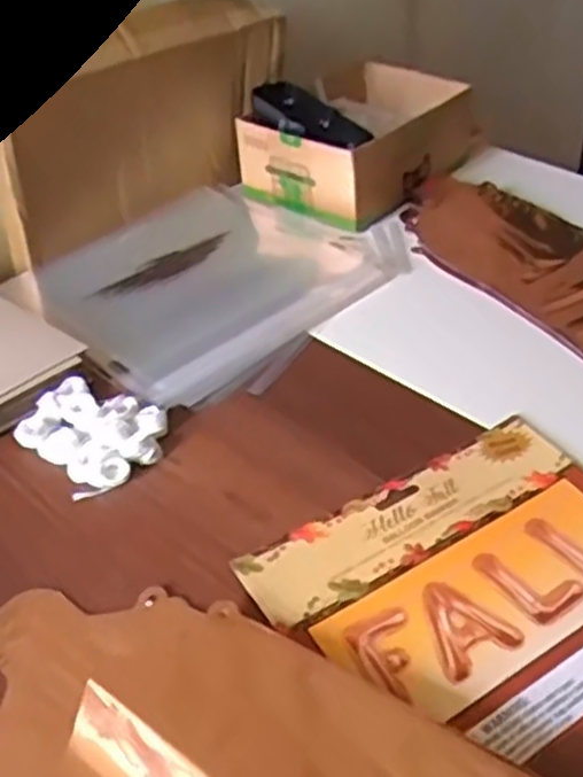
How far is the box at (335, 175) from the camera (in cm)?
70.9
